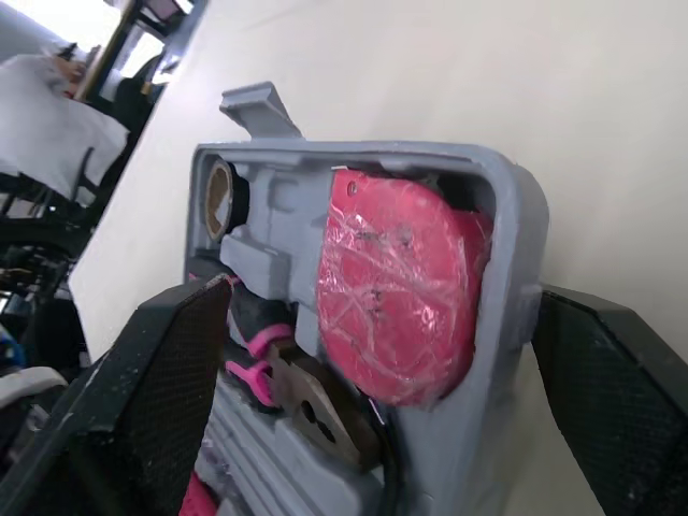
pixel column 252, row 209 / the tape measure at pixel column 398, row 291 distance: 11.3 cm
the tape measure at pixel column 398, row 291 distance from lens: 9.2 cm
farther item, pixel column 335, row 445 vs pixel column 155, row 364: Pixel column 335, row 445
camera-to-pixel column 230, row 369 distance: 17.6 cm
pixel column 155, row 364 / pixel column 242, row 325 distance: 9.9 cm
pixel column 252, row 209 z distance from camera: 18.7 cm
